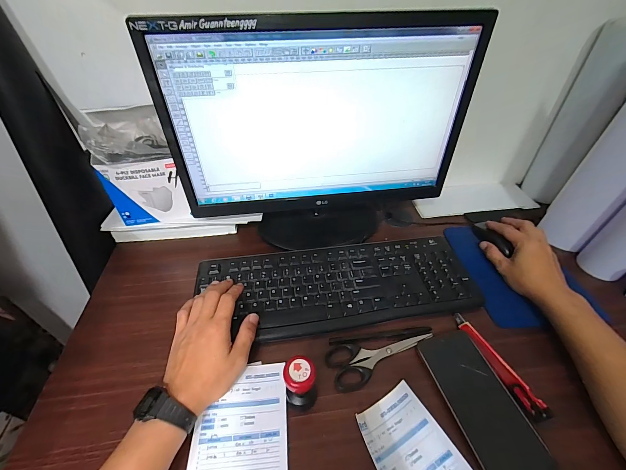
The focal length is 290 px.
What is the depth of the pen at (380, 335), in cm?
40.9
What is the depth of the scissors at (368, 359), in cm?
38.3
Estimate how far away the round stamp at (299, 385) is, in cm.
32.7
